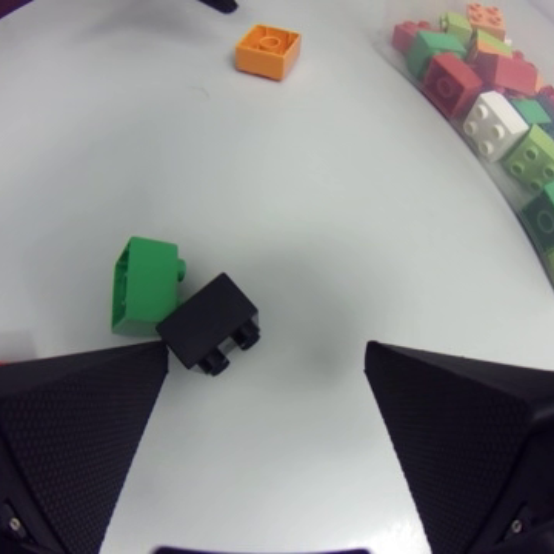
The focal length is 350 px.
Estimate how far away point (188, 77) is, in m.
0.20
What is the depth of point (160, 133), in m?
0.18
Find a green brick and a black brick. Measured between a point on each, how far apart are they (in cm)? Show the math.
Green brick: at (145, 283), depth ≈ 11.8 cm
Black brick: at (208, 325), depth ≈ 11.5 cm
Offset in the image plane ≈ 2.7 cm
Depth offset = 11.8 - 11.5 = 0.3 cm
Straight-line distance = √(offset in the image plane² + depth offset²) = √(2.7² + 0.3²) = 2.7 cm
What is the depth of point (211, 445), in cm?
12.8
